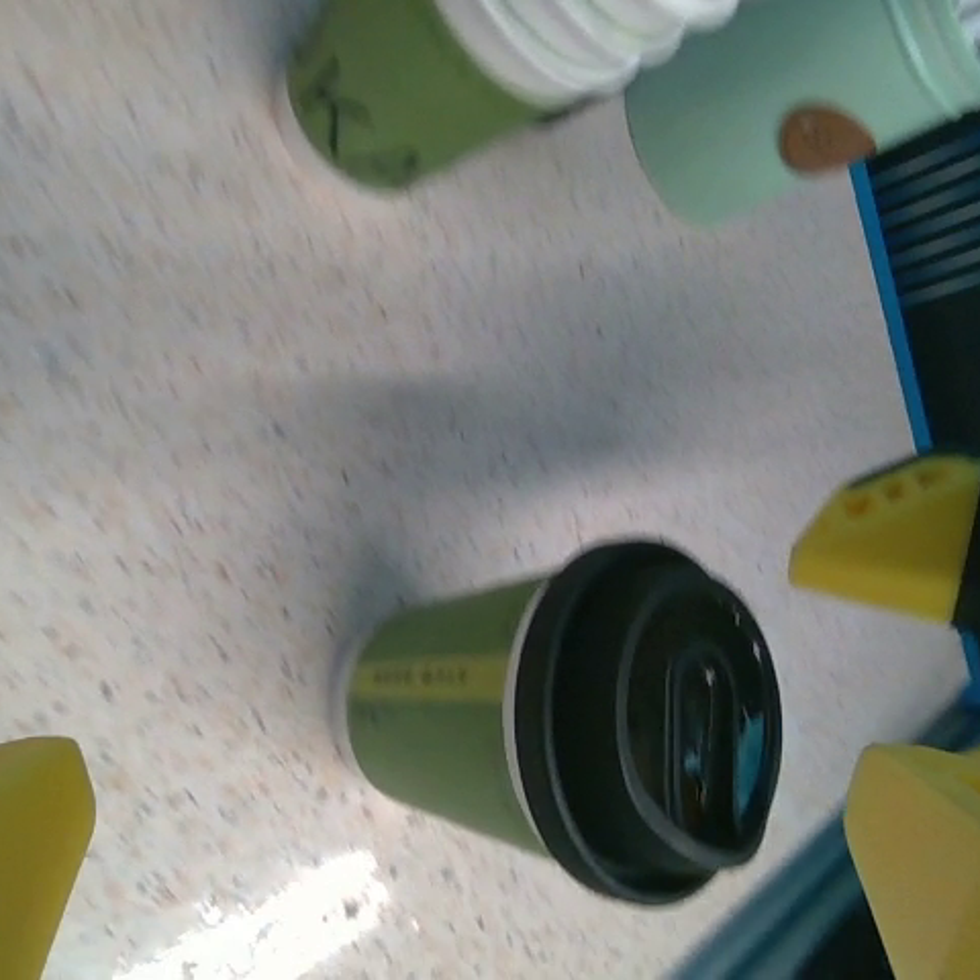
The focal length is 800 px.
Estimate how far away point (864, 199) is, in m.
0.690
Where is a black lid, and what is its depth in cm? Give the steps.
Position in the image: (648, 709)
Opposite edges: (649, 544), (649, 903)
Size in the image = 903 − 544 = 359 px
Actual size ≈ 8.3 cm
Distance from the camera = focal length × actual size / size in the image = 800 × 8.3 / 359 = 18.5 cm
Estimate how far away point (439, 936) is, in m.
0.273
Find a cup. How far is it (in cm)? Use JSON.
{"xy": [580, 713], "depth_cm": 17.3}
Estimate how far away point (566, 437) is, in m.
0.362
